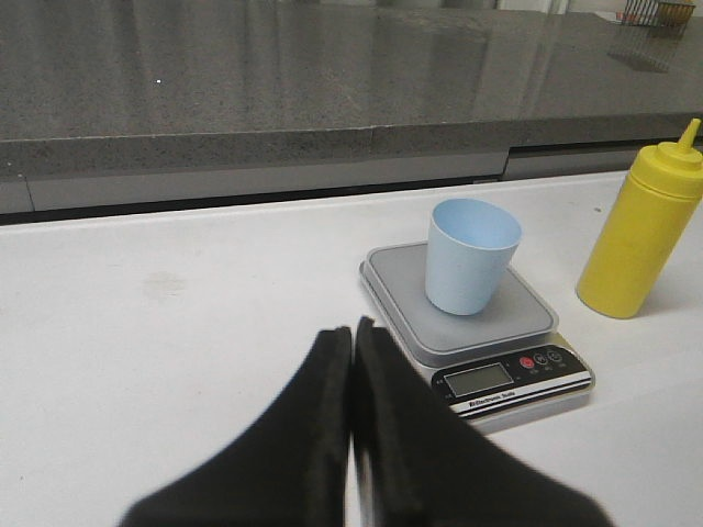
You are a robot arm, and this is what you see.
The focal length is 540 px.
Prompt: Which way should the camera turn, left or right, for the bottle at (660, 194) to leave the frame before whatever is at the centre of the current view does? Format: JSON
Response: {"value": "left"}

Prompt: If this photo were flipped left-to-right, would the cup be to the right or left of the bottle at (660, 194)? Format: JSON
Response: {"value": "right"}

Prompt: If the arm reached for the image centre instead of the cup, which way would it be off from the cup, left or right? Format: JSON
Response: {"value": "left"}

